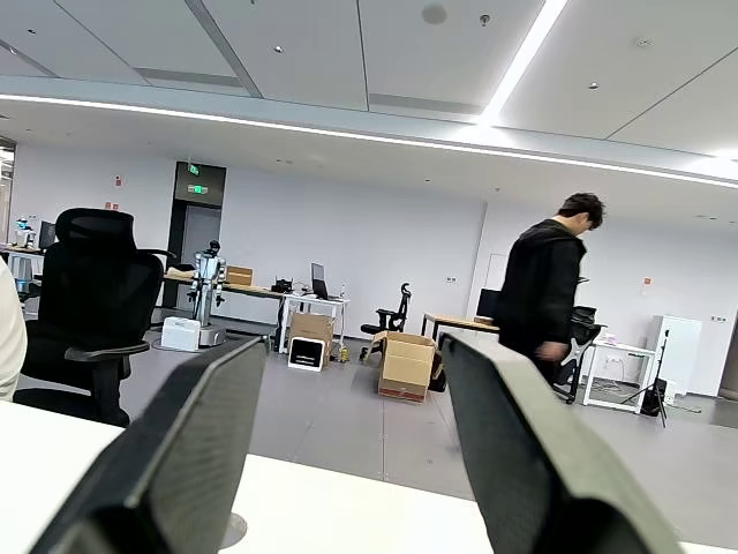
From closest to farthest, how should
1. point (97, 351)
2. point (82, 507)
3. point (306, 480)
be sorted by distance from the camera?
point (82, 507), point (306, 480), point (97, 351)

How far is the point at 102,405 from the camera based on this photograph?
0.988 metres

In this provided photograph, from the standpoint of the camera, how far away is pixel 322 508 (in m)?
0.387

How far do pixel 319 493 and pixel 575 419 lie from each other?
414 millimetres

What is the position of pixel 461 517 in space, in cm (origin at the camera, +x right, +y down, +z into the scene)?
(11.2, 25.2, 41.1)

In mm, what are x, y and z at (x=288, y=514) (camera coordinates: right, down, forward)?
(-82, 224, 372)

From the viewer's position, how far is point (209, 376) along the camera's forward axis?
0.069m

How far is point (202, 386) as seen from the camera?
0.219 ft

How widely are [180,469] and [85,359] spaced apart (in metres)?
1.140

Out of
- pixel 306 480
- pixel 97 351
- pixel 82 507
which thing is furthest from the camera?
pixel 97 351

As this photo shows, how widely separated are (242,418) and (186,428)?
0.081ft

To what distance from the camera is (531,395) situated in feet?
0.215

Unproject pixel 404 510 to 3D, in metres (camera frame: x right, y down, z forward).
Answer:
(0.044, 0.241, 0.407)

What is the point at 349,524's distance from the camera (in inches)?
14.57

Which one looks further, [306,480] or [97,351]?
[97,351]

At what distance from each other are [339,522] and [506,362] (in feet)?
1.231

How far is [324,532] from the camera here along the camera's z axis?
354 mm

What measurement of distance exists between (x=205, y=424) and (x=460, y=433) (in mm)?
57

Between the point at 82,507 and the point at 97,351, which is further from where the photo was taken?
the point at 97,351

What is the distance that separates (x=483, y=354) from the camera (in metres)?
0.076

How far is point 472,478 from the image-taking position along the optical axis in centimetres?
7.9

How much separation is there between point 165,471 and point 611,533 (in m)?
0.066

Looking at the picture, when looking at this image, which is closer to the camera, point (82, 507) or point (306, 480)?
point (82, 507)
